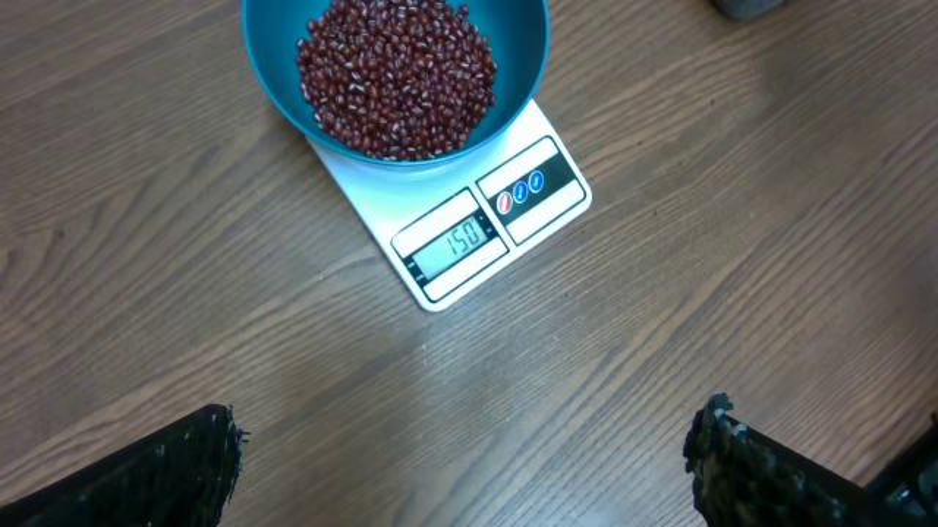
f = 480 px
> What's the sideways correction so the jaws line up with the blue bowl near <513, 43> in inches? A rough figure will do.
Something like 1 in to the right.
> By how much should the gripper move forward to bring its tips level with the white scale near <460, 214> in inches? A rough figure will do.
10 in along the approach axis.
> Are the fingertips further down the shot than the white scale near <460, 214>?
Yes.
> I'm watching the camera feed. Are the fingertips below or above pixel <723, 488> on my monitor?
The fingertips appear above pixel <723, 488> in the picture.
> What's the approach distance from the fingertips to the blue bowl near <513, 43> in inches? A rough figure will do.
About 10 in along the axis.
